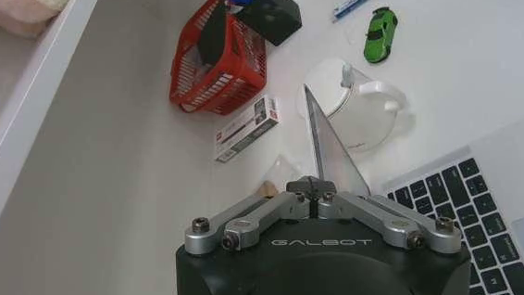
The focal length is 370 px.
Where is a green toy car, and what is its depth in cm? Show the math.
Location: (383, 24)
Opposite edges: (368, 32), (392, 38)
Size in pixels = sqrt((392 - 368)^2 + (38 - 32)^2) = 25 px
True size ≈ 3.5 cm
Distance from the camera = focal length * true size / size in pixels = 370 * 3.5 / 25 = 51.8 cm
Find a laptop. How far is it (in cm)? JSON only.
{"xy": [513, 186], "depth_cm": 32.2}
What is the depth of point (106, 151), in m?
0.561
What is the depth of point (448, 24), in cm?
46.3
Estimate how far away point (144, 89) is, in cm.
68.2
